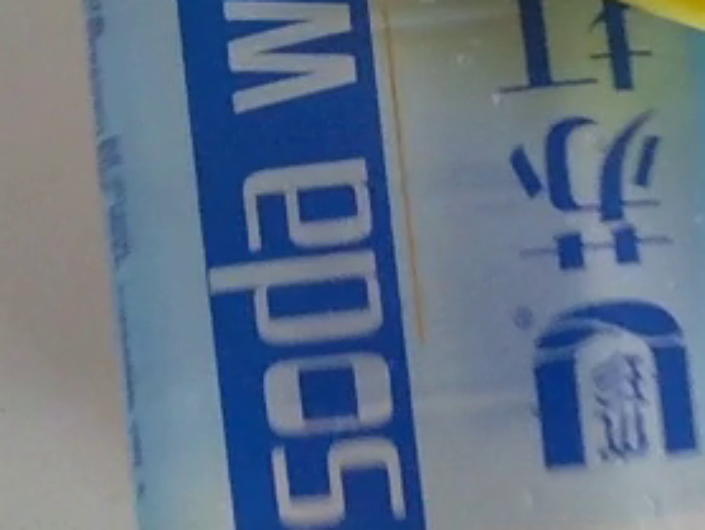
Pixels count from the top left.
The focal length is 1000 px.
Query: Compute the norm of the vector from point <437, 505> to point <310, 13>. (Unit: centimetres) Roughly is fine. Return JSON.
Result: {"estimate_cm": 4}
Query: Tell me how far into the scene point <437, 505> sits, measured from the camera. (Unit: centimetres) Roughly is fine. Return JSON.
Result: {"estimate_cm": 7}
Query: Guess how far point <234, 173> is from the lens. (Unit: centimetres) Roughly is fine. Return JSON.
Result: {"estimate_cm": 8}
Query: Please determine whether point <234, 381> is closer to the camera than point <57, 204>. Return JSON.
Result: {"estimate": true}
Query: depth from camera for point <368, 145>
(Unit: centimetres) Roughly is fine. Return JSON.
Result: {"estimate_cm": 8}
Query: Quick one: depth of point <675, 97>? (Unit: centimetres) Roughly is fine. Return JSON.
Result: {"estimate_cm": 8}
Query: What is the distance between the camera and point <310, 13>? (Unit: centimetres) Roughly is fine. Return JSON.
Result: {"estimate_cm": 8}
